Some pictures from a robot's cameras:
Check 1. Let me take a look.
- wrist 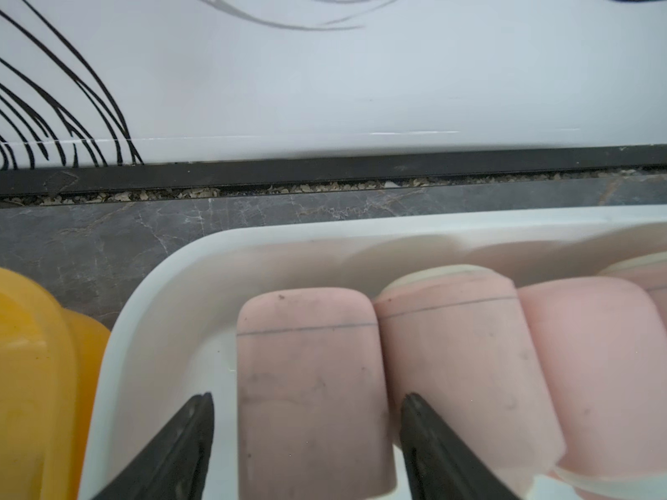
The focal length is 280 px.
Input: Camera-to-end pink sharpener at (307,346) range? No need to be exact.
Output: 10 centimetres
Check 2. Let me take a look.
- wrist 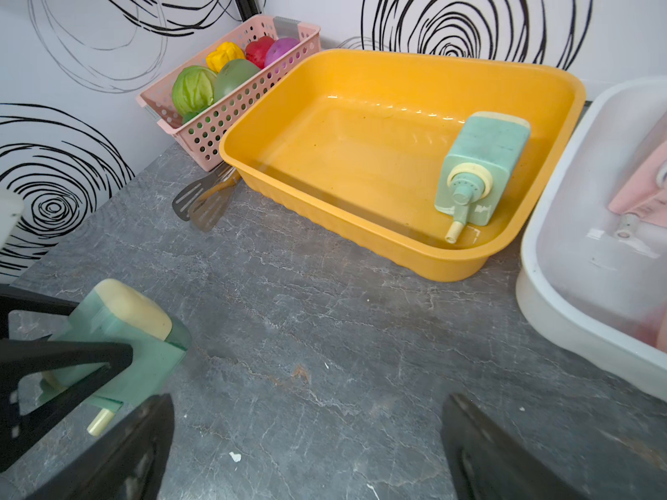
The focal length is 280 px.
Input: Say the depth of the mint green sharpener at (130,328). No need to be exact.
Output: 19 centimetres
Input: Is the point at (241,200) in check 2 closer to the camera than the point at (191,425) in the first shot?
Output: Nope
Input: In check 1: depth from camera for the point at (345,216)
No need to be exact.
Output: 20 centimetres
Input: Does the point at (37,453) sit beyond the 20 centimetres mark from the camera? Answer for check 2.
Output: Yep
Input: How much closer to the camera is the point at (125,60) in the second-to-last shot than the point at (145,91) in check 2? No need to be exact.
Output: 33 centimetres
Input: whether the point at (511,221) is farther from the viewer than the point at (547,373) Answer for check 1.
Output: Yep
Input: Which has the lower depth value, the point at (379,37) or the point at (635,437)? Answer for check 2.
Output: The point at (635,437)
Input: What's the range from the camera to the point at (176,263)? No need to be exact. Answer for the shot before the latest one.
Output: 11 centimetres
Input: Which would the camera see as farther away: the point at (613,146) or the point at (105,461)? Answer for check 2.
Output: The point at (613,146)
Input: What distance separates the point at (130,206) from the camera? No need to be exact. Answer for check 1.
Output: 18 centimetres
